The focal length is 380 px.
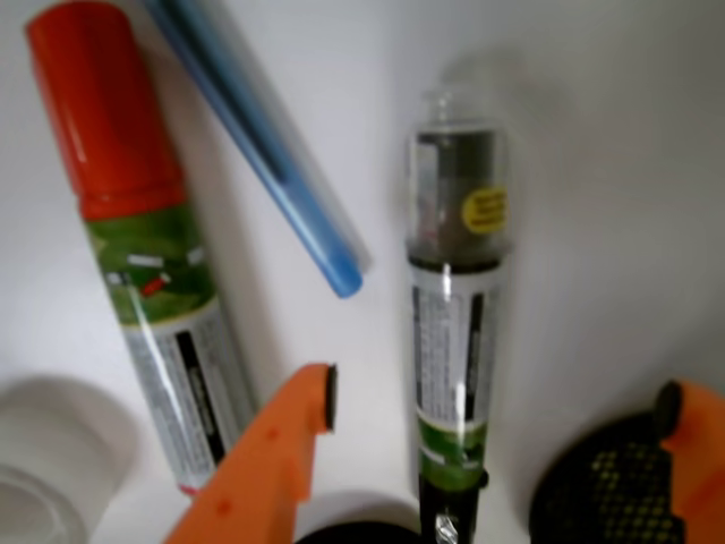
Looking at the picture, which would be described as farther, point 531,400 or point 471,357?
point 531,400

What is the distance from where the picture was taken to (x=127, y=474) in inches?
4.52

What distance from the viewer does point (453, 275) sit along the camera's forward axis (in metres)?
0.08

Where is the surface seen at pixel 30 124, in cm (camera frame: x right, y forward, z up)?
(-7.2, 7.9, 3.2)

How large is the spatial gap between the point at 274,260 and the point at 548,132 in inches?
2.86

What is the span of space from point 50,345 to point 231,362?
0.158ft

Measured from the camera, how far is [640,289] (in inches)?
4.32

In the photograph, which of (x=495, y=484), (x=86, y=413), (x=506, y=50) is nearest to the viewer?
(x=506, y=50)

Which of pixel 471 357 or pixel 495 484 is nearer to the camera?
pixel 471 357

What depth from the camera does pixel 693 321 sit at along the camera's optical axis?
0.380ft

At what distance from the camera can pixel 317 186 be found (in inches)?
3.58

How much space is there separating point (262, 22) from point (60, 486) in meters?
0.12

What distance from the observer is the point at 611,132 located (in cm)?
9.3

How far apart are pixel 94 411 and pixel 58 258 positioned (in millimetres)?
44

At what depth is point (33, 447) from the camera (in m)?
0.10

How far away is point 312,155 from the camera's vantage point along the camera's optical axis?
0.09 m

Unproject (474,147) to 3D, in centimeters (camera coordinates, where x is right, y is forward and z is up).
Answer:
(1.9, 7.3, 2.5)

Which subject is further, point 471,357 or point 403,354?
point 403,354

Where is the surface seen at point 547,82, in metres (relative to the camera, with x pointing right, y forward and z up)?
(0.039, 0.087, 0.044)

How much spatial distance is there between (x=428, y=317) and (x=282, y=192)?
0.04 meters

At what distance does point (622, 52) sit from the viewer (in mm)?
87

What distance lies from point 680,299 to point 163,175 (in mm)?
138

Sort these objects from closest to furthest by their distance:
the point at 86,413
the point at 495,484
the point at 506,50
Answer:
1. the point at 506,50
2. the point at 86,413
3. the point at 495,484
